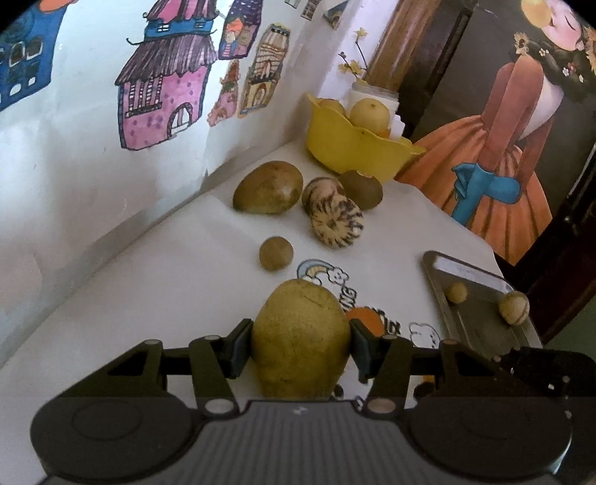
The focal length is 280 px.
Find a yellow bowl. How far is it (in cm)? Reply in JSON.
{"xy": [344, 147], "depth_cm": 37.3}
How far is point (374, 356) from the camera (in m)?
0.101
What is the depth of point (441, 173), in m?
0.707
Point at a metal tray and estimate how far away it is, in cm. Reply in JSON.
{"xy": [475, 322], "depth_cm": 27.0}
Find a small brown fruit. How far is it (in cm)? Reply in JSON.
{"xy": [276, 253], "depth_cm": 20.8}
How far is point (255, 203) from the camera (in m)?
0.248
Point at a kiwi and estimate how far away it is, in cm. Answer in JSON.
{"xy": [361, 187], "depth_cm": 34.0}
